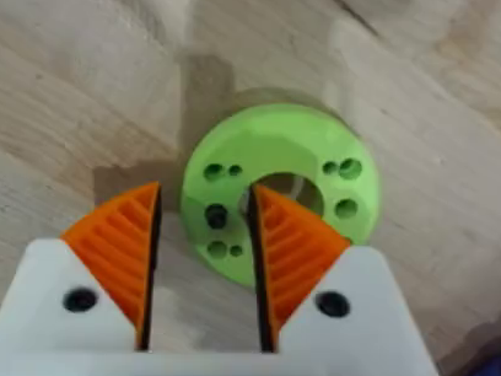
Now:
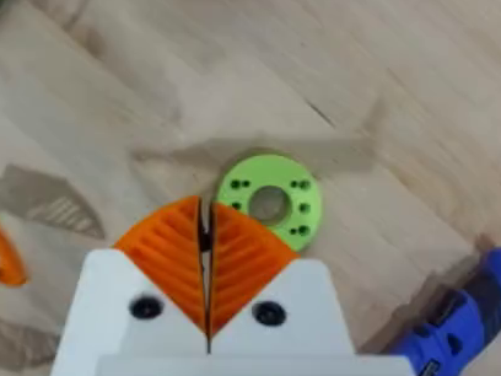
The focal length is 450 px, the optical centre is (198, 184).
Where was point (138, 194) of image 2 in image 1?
[24, 208]
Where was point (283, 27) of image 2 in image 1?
out of view
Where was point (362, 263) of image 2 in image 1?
[425, 274]
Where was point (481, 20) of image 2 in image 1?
out of view
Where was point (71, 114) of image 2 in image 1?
out of view
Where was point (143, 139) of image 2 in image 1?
[6, 110]
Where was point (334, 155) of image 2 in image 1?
[384, 101]
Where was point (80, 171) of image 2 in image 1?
out of view
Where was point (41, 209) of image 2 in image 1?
out of view
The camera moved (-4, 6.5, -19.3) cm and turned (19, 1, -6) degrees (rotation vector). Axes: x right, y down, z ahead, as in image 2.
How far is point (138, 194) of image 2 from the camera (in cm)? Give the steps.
Same point in image 1: (24, 208)
Lens distortion: small
Corrected for the turn = (24, 208) rotated by (-19, -1, 6) degrees = (-8, 346)
Shift in y = 346 - 194 = 152 px
Pixels from centre = 346 - 184 = 162 px
Depth = (focal length × move down - pixels from centre × move ahead) / shift = (450 × 6.5 - 162 × (-19.3)) / 152 = (2925 - (-3126.6)) / 152 = 6051.6 / 152 = 39.8 cm
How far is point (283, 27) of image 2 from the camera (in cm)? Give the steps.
Same point in image 1: out of view, so can't triangulate
Estimated depth ≈ 38.6 cm
